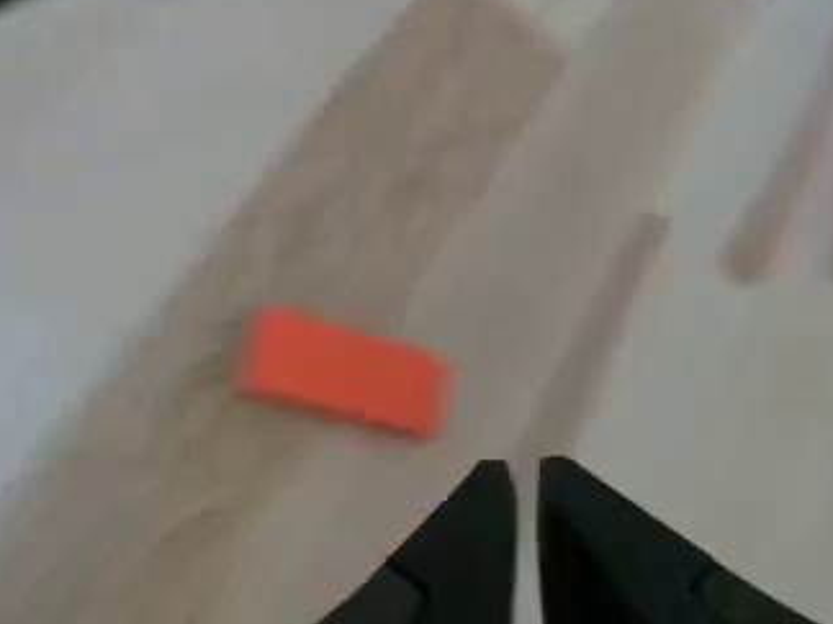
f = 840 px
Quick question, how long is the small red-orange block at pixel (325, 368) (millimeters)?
I'd say 50mm.
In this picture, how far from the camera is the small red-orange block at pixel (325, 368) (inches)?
That's 7.8in.
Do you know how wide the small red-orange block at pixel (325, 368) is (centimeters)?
Approximately 2.1cm.
